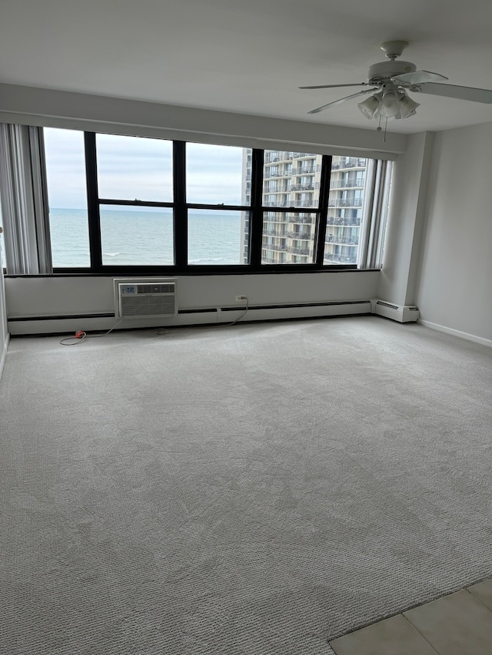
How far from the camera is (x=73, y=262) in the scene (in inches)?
199

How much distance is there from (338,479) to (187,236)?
378 centimetres

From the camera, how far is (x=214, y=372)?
13.0ft

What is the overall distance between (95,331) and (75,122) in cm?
222

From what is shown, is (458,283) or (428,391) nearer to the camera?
(428,391)

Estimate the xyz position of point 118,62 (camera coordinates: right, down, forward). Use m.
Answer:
(-0.98, -2.04, 3.39)

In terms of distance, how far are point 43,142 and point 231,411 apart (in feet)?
11.3

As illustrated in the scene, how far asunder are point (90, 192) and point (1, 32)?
210 centimetres

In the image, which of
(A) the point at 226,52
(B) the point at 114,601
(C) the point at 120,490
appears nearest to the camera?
(B) the point at 114,601

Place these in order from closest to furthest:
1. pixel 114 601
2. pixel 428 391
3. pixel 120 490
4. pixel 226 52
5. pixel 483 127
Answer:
pixel 114 601 → pixel 120 490 → pixel 226 52 → pixel 428 391 → pixel 483 127

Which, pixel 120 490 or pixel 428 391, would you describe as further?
pixel 428 391

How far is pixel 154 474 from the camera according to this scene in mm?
2428

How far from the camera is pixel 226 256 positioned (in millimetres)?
5855

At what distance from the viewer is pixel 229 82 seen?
380 cm

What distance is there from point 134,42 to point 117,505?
292 centimetres

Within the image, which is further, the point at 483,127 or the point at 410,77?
the point at 483,127

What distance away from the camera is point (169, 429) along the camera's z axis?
292cm

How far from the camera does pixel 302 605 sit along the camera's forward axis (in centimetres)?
165

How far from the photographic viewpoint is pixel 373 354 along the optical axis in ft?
15.3

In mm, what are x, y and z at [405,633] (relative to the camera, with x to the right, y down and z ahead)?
(558, 1074, 1547)

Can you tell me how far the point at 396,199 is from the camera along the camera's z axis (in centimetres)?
618

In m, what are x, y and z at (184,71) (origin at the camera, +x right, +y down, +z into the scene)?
(-0.50, -2.07, 3.57)

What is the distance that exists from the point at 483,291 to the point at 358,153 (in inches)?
94.0
